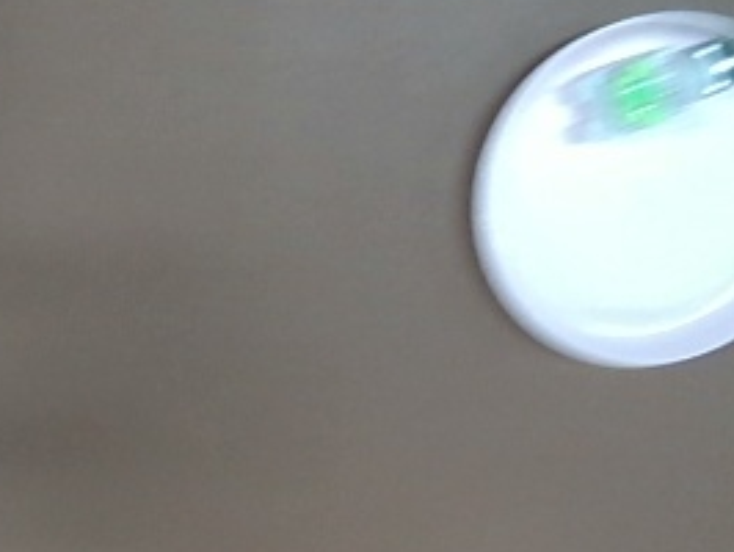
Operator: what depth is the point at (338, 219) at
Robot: Estimated at 23.2 in.
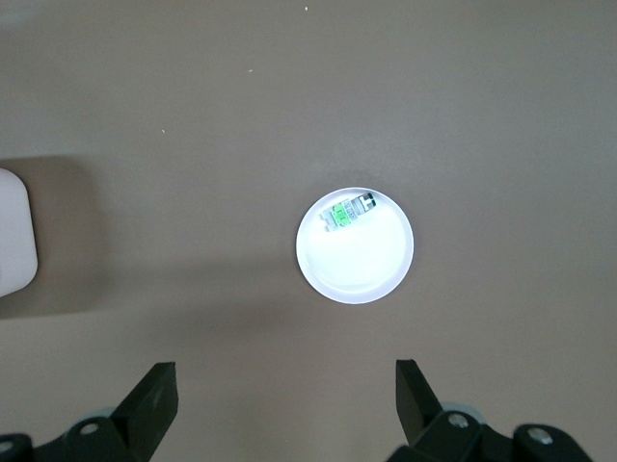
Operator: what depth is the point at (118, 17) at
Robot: Estimated at 22.6 in.
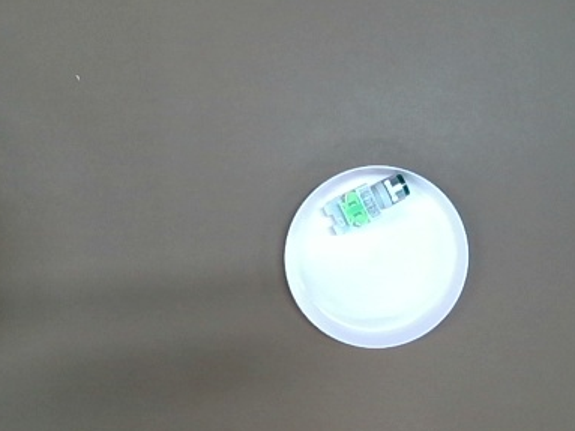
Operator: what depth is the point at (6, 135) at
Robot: Estimated at 23.7 in.
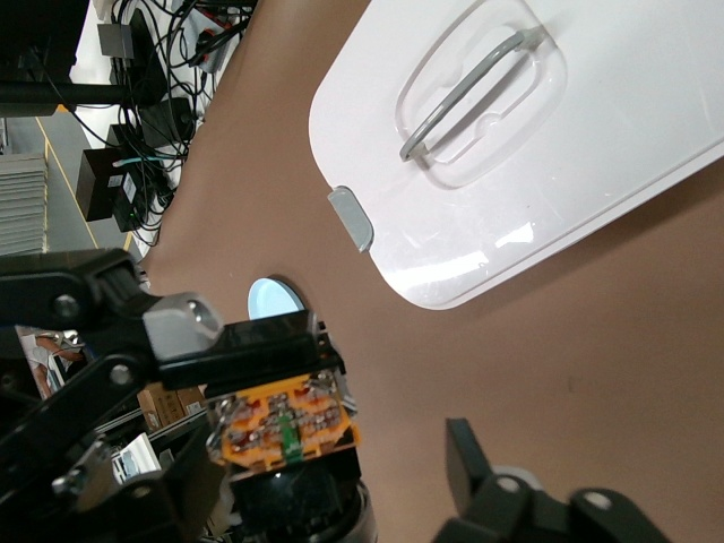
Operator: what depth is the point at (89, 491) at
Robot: Estimated at 7.2 in.
